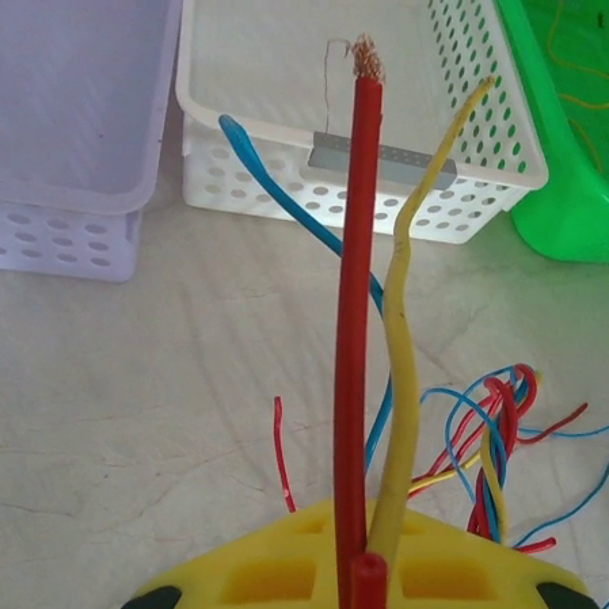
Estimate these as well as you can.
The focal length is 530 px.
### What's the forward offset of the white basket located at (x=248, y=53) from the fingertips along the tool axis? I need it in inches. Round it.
14

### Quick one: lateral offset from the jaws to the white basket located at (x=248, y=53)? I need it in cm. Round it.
left: 7

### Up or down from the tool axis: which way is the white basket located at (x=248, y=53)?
up

